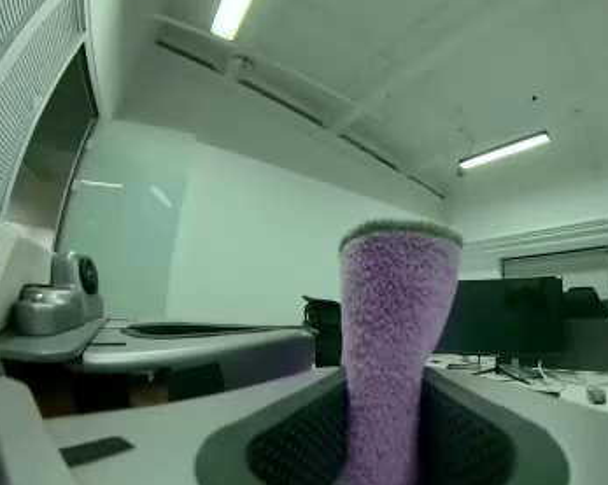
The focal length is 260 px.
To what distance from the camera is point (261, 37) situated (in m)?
2.48

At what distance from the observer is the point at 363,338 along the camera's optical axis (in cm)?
9.3

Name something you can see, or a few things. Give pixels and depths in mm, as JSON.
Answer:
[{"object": "cloth", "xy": [393, 352], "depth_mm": 87}]

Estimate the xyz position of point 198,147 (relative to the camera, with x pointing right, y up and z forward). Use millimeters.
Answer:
(-1107, 946, 2686)

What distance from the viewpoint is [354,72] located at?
2667 mm

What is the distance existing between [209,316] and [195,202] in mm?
1064

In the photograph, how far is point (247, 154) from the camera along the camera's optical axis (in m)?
2.93

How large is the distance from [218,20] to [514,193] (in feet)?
14.13

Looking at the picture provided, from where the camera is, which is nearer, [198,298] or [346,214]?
[198,298]

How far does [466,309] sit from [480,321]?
88mm

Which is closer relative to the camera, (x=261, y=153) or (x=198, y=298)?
(x=198, y=298)

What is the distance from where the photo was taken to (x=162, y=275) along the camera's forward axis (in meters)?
2.33

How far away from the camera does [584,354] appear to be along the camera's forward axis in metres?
0.68

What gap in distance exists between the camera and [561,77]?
5.318ft

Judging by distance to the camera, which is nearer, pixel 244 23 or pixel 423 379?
pixel 423 379

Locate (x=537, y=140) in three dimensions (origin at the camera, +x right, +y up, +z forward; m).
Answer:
(2.428, 1.135, 1.995)

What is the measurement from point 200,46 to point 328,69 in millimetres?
1584

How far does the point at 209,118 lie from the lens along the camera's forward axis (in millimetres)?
2790
